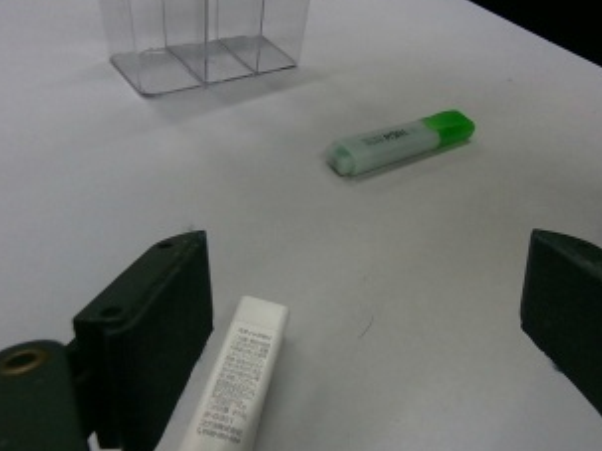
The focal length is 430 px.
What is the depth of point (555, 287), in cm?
8.7
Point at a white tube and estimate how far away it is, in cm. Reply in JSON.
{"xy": [217, 442], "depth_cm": 12.6}
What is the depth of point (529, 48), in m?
0.487
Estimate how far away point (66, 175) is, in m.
0.213
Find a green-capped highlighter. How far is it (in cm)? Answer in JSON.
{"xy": [364, 151], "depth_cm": 25.6}
